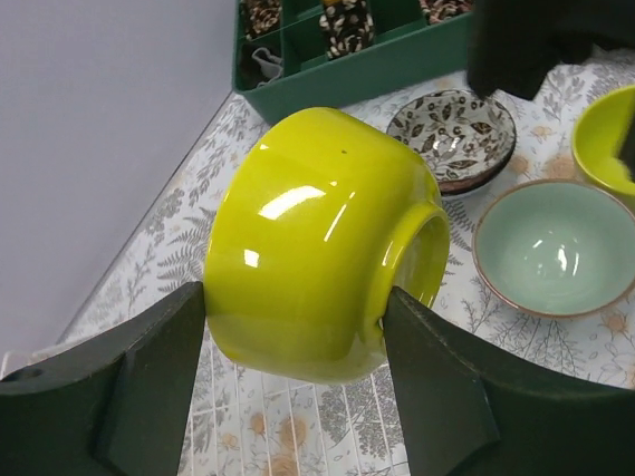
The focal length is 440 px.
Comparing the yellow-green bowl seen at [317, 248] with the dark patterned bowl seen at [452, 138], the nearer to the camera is the yellow-green bowl.
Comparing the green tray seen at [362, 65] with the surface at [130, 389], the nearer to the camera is the surface at [130, 389].
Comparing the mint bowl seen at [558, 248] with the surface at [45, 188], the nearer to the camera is the mint bowl seen at [558, 248].
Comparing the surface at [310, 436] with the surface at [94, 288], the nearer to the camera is the surface at [310, 436].
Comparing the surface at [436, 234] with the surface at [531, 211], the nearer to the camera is the surface at [436, 234].
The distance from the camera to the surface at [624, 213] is 0.344 m.
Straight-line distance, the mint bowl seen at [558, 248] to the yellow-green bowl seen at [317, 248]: 0.329 m.
